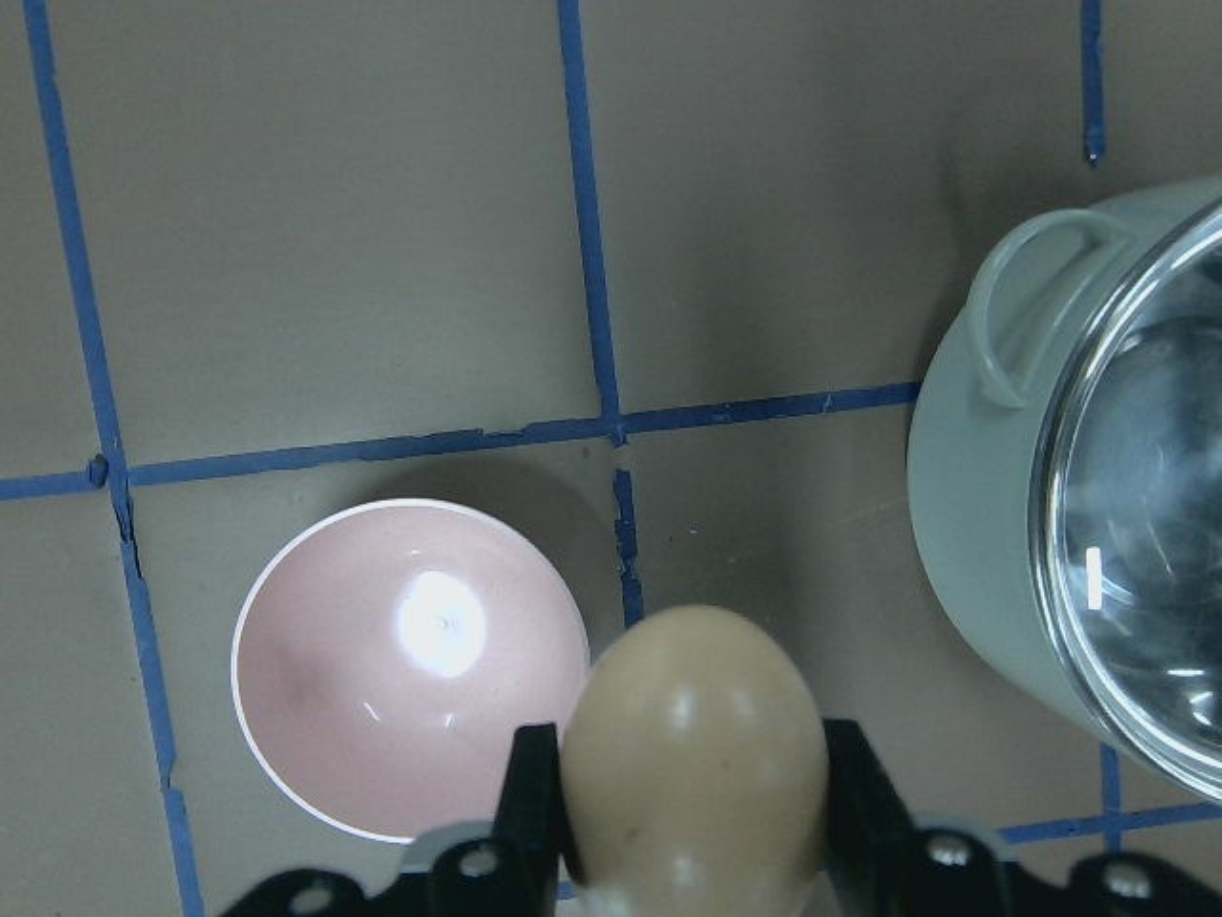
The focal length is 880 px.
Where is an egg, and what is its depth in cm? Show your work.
Position in the image: (694, 755)
Edge pixels: (562, 761), (827, 761)
Span in pixels = 827 - 562 = 265 px
Real span ≈ 4.3 cm
Distance from the camera = focal length × real span / span in pixels = 880 × 4.3 / 265 = 14.3 cm
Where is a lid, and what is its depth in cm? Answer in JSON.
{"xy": [1127, 514], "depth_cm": 40.4}
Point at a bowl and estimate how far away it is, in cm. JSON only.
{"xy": [409, 631], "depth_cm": 42.7}
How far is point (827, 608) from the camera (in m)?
0.442
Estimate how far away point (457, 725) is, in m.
0.428
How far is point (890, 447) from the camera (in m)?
0.433
